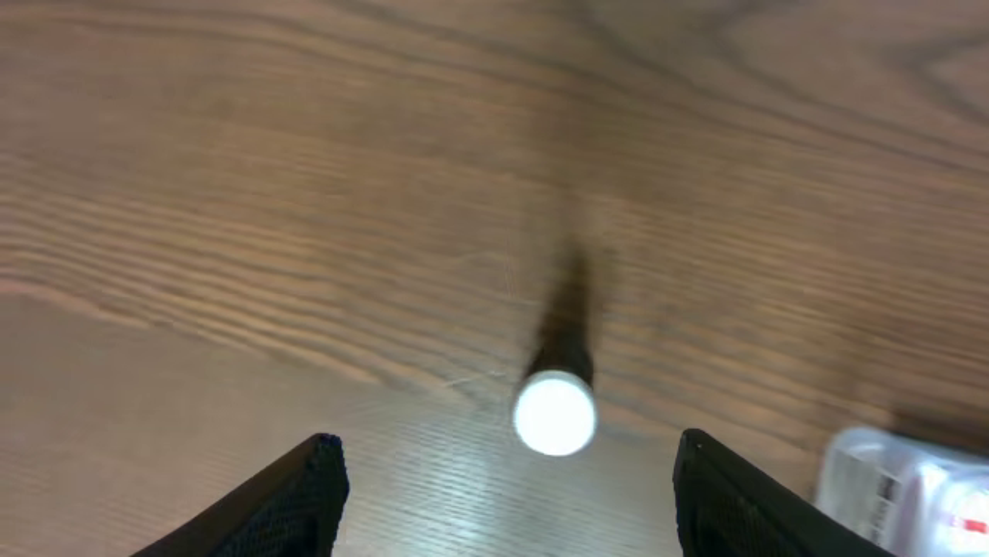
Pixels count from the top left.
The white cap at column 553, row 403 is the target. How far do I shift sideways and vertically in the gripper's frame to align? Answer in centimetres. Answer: 2.2 centimetres right; 5.3 centimetres down
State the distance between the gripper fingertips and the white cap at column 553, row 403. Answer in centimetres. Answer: 9.8 centimetres
